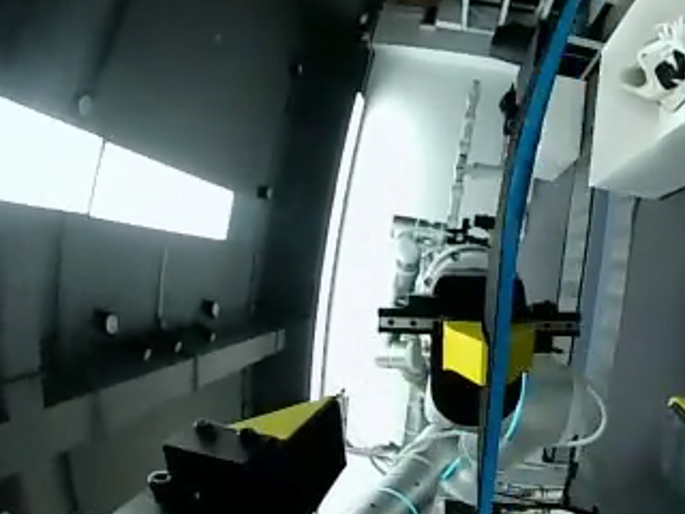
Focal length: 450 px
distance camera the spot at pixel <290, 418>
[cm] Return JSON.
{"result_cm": 9.4}

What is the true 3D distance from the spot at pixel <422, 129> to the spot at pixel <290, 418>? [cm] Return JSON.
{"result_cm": 489.6}

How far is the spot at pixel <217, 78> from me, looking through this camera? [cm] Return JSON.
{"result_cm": 367.8}

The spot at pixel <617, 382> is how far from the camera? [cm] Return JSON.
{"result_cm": 77.5}

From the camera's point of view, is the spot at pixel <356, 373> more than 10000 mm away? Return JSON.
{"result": false}

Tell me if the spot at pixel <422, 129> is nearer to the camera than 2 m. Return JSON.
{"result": false}

